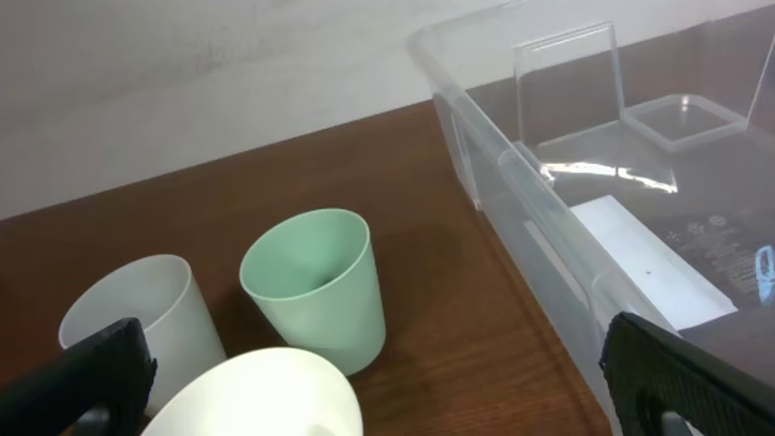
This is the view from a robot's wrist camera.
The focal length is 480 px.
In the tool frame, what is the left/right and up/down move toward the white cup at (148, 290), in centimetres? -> Left 15.5 centimetres and down 13.6 centimetres.
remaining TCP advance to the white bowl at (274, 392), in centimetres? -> ~11.4 centimetres.
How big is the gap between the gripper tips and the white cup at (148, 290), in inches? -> ~10.7 inches.
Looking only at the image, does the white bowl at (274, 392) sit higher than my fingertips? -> No.
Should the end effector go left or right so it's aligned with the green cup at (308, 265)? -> Left.
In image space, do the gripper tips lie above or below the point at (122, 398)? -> Above.
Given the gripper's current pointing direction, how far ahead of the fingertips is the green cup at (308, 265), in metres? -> ~0.187 metres.
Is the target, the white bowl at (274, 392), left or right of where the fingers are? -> Left.
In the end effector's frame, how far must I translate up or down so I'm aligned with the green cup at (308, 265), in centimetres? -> Down 12.2 centimetres.
